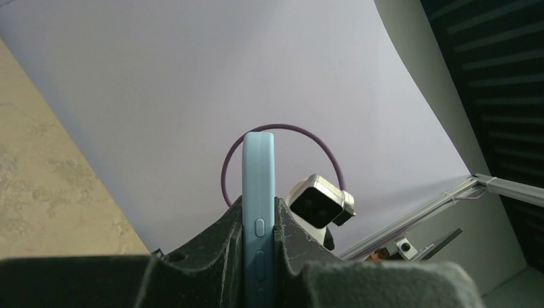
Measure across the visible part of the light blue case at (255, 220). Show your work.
Physical size ≈ 1.2 cm
Endpoints: (242, 220), (274, 220)
Size in the image = 274 − 242 = 32 px
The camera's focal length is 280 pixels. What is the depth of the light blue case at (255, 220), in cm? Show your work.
Distance = focal length × physical size / size in the image = 280 × 1.2 / 32 = 10.5 cm
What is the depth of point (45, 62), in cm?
70.4
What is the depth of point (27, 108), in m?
0.616
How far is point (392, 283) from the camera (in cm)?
3.1
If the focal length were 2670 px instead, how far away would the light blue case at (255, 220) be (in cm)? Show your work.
Distance = focal length × physical size / size in the image = 2670 × 1.2 / 32 = 100.1 cm
